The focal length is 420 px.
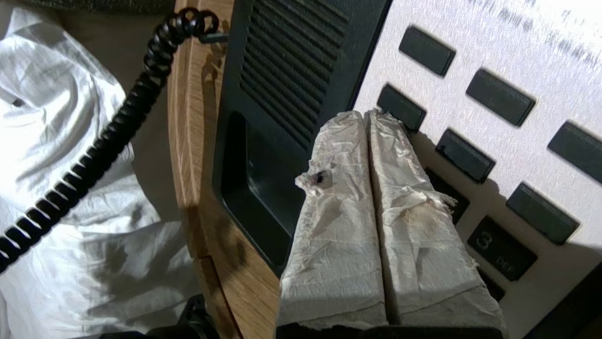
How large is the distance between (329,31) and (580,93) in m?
0.071

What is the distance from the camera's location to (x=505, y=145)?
0.320ft

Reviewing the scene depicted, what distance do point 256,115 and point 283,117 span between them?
0.057ft

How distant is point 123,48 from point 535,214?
529mm

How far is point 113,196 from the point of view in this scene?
57.6 cm

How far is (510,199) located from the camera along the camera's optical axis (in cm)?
10.1

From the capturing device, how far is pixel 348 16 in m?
0.120

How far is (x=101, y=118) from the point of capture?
535 mm

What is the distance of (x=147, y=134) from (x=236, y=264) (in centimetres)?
38.5

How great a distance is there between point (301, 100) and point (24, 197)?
1.747 feet

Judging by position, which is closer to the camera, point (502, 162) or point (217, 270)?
point (502, 162)

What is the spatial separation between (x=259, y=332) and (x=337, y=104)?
185mm

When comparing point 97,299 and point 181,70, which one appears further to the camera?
point 97,299

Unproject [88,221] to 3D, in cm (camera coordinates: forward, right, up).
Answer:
(59.1, -28.5, -6.9)

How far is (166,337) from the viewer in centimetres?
54.7

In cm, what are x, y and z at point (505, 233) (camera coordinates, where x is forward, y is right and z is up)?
(10.5, 5.2, -1.6)

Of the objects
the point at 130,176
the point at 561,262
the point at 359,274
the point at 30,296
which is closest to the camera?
the point at 359,274

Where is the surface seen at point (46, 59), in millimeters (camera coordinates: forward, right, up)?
(489, -286, 125)

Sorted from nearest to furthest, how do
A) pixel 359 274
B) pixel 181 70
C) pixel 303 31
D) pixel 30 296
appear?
pixel 359 274 → pixel 303 31 → pixel 181 70 → pixel 30 296

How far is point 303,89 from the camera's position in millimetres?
144

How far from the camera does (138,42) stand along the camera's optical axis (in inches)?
21.17

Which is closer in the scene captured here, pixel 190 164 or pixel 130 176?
pixel 190 164

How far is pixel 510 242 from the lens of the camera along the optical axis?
0.104m
